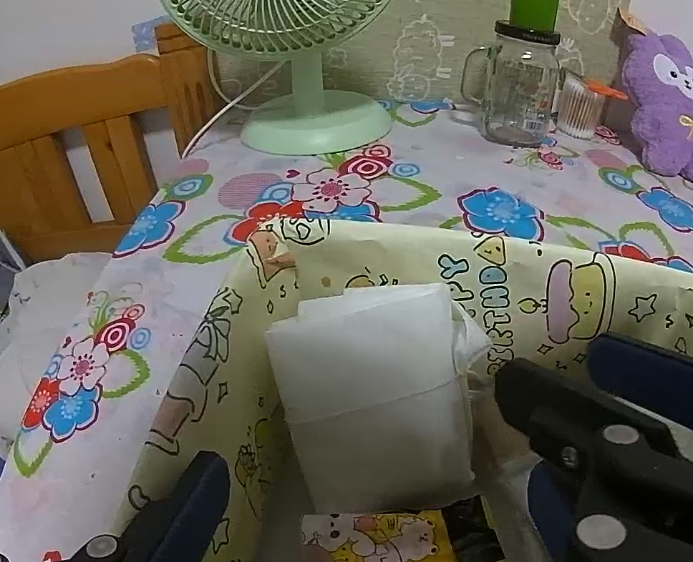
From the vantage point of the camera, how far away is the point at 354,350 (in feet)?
0.502

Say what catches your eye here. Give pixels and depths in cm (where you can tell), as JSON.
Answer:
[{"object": "pale yellow box", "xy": [585, 284], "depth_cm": 15.8}, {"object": "glass jar", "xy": [517, 82]}, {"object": "upright white tissue pack", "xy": [378, 390], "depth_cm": 15.3}]

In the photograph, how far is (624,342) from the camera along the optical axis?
111 mm

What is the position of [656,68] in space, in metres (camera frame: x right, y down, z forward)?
(0.388, -0.295, 0.418)

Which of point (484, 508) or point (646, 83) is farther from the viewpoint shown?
point (646, 83)

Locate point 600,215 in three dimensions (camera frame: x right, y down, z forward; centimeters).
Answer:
(23.3, -6.8, 36.0)

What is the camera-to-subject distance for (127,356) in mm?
253

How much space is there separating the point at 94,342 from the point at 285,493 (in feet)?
0.582

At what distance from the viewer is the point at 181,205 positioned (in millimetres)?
386

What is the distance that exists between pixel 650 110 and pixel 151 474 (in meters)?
0.611

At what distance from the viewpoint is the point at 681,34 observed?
43.5 centimetres

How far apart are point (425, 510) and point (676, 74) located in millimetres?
600

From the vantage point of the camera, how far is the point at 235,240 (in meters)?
0.337

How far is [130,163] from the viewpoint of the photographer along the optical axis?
62.5 centimetres

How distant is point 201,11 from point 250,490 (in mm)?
370

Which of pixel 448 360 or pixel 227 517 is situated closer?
pixel 227 517

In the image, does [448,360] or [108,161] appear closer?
[448,360]

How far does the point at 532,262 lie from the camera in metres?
0.160
